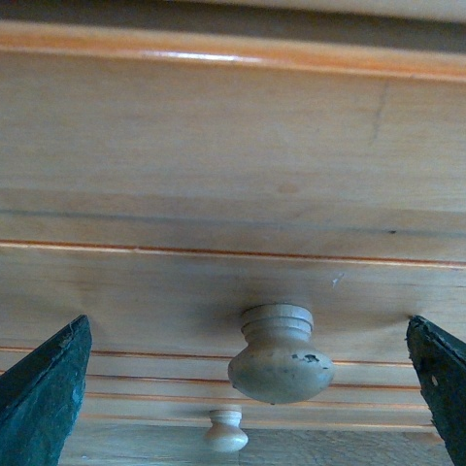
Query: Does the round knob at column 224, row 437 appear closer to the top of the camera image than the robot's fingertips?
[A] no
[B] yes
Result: [A] no
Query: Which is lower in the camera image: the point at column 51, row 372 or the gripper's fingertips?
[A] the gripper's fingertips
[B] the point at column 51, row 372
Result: [B] the point at column 51, row 372
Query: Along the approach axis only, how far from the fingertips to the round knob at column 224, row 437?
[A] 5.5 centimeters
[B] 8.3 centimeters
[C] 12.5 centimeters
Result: [A] 5.5 centimeters
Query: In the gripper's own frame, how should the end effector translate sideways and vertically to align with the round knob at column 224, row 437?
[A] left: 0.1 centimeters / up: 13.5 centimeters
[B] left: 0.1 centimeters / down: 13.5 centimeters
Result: [B] left: 0.1 centimeters / down: 13.5 centimeters
